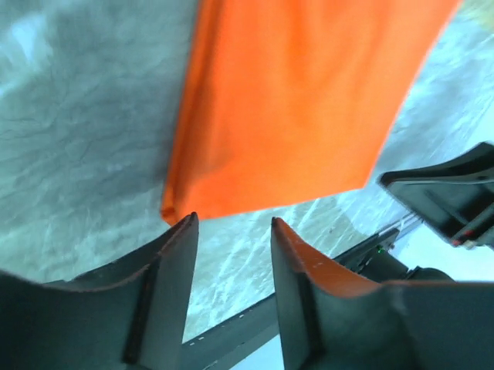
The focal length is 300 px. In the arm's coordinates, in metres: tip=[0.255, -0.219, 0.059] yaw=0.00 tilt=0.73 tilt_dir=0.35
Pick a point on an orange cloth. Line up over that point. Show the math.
Orange cloth: pixel (297, 84)
Where the gripper would land: (194, 187)
Error right in the image ≈ 0.072 m
Error up in the image ≈ 0.045 m
Image right, in the arm's axes = (cos(yaw), sin(yaw)) = (cos(0.00), sin(0.00)) = (1.000, 0.000)
Image up, in the arm's axes = (-sin(yaw), cos(yaw)) = (0.000, 1.000)
Move = error right · image right + error up · image up = 0.072 · (1.000, 0.000) + 0.045 · (0.000, 1.000) = (0.072, 0.045) m
Goal = tip + move = (0.255, -0.219) + (0.072, 0.045) = (0.327, -0.174) m
Length of the move = √(0.072² + 0.045²) = 0.085 m
Lined up already (within 0.02 m)? 0.085 ≥ 0.02, so no
